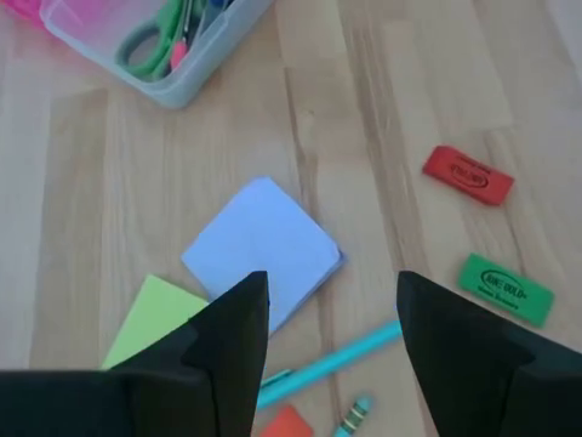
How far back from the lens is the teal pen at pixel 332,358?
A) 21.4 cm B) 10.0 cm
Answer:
A
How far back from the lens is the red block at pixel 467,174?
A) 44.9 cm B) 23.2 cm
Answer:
B
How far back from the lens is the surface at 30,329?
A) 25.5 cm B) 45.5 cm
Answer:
A
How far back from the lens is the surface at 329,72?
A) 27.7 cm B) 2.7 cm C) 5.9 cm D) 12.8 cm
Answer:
A
